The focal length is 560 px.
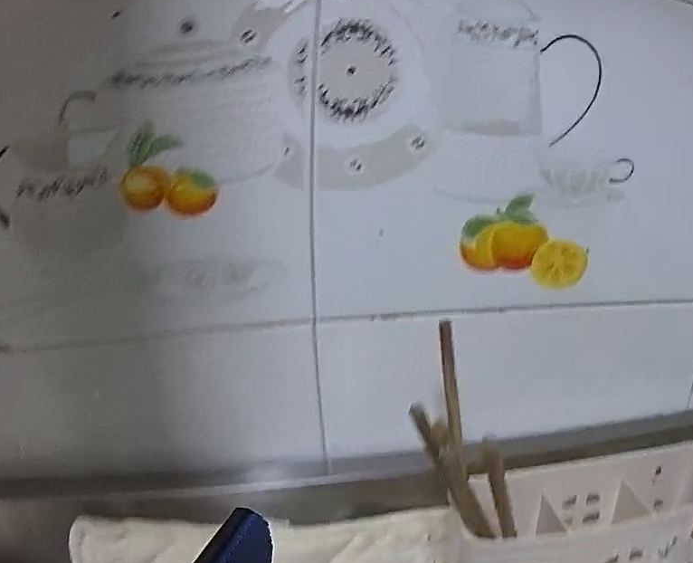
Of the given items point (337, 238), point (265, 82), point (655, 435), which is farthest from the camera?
point (655, 435)

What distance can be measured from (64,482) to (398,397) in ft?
0.91

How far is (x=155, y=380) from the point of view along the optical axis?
1.241ft

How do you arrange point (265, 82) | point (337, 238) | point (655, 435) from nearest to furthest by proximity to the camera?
point (265, 82)
point (337, 238)
point (655, 435)

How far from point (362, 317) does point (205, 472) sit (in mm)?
167

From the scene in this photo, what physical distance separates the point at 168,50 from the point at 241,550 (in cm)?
31.2

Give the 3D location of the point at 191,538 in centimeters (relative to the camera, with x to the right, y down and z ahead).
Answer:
(-11.9, 17.3, 35.6)

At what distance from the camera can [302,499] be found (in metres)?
0.38

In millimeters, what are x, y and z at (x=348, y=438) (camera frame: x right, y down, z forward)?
(-1, 116, 406)

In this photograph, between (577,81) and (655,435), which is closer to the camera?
(577,81)

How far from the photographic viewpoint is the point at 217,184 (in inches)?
13.70

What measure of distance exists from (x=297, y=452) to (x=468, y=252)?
0.19 m

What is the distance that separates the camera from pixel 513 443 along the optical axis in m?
0.42

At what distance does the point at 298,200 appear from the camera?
1.169ft

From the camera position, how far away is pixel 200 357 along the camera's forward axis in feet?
1.24

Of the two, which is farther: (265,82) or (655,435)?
(655,435)

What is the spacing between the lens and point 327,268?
370 millimetres

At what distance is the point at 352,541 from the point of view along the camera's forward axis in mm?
371

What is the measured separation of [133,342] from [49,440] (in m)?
0.12

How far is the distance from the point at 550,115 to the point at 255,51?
20.0 cm

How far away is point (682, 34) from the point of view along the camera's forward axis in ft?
1.12

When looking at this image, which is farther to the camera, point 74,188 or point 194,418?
point 194,418

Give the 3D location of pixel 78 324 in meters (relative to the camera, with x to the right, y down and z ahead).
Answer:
(-0.192, 0.023, 0.362)
